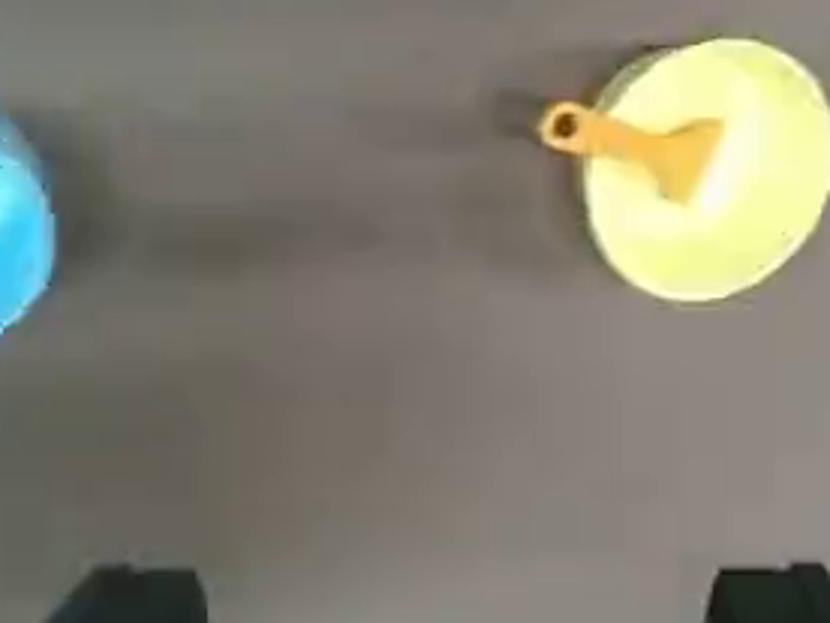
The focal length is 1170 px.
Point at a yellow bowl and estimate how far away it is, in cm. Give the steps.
Pixel: (702, 251)
Endpoints: (708, 43), (708, 299)
Span in pixels = 299 − 43 = 256 px
Physical span ≈ 11.5 cm
Distance = focal length × physical span ÷ span in pixels = 1170 × 11.5 ÷ 256 = 52.6 cm
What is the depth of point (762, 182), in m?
0.548
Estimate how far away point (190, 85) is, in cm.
46.7
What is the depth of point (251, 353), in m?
0.513
